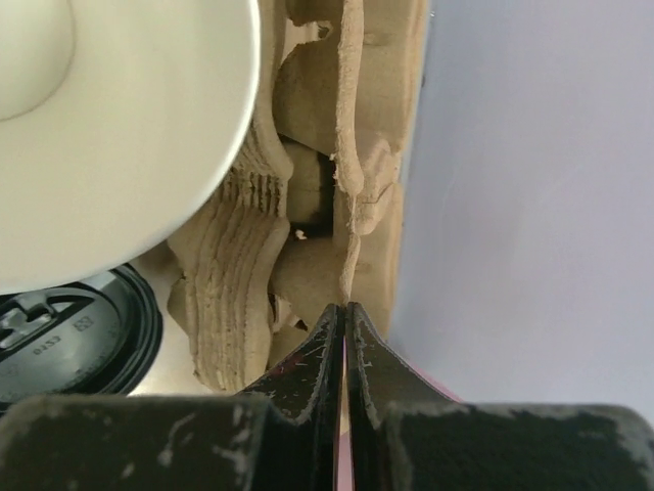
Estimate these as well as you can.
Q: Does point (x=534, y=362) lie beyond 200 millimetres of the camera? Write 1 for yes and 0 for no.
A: 1
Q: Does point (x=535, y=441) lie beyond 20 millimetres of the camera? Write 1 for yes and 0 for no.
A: 1
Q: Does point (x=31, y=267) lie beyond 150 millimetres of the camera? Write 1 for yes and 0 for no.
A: 0
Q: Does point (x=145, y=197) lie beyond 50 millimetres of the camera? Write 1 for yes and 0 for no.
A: 1
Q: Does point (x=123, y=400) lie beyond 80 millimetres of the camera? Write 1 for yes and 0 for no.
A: 0
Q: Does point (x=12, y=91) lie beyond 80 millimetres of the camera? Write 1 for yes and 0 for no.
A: 1
